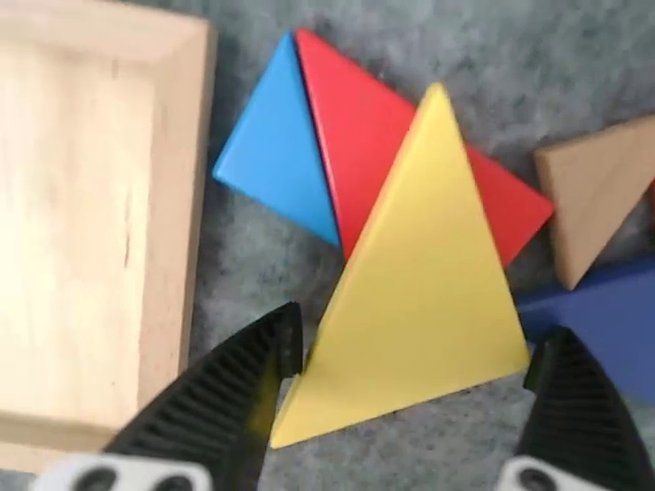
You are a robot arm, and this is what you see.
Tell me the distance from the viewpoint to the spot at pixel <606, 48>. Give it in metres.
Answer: around 0.101 m
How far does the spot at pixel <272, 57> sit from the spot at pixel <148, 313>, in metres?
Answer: around 0.065 m
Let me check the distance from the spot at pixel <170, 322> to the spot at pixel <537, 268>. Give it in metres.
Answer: around 0.093 m
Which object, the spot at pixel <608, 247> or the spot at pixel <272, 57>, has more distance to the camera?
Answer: the spot at pixel <608, 247>
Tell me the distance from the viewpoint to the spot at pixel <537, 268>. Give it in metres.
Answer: around 0.119 m
